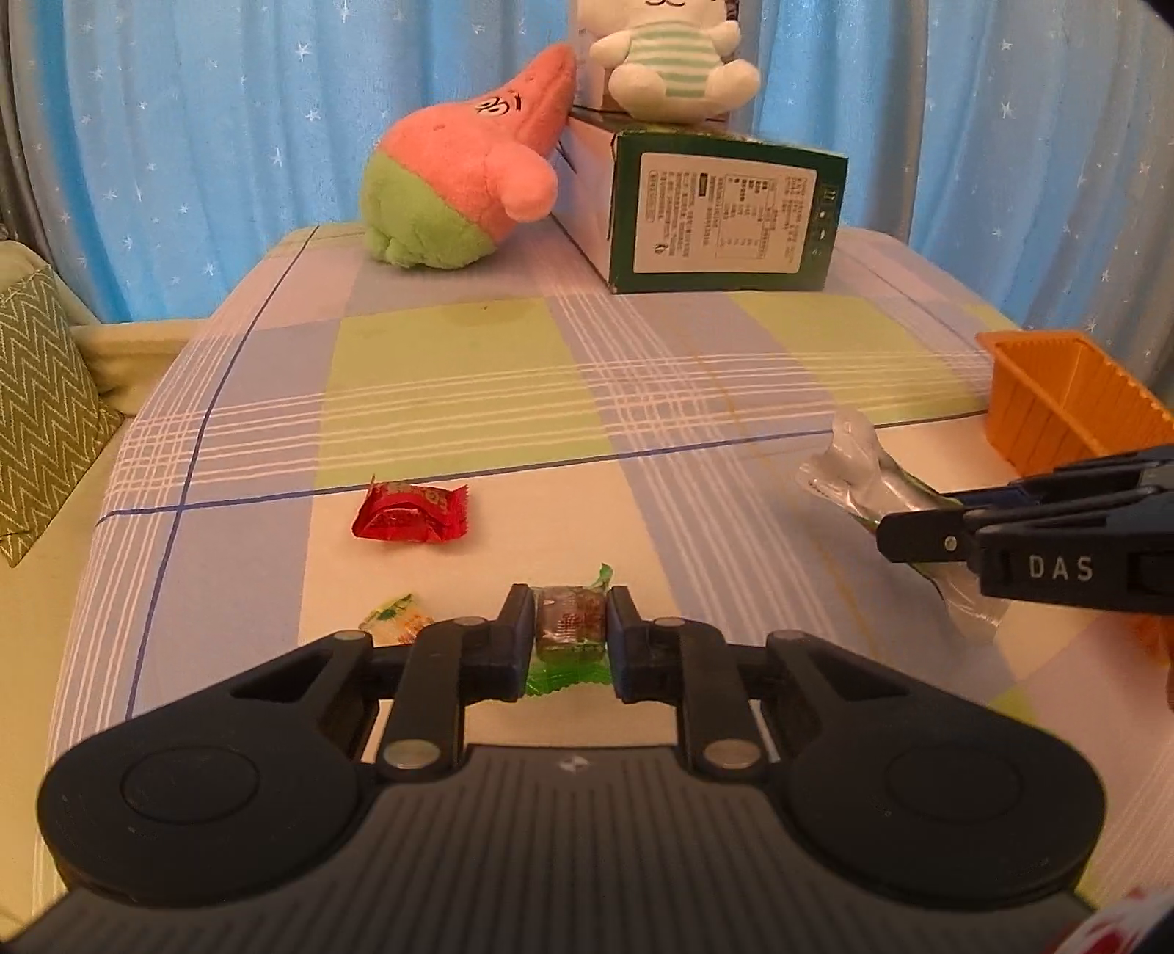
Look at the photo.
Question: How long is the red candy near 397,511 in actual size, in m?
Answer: 0.045m

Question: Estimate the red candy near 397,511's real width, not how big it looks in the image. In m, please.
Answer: 0.023m

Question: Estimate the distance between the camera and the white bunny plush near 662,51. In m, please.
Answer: 0.312m

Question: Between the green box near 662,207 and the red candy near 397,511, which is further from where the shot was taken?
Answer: the green box

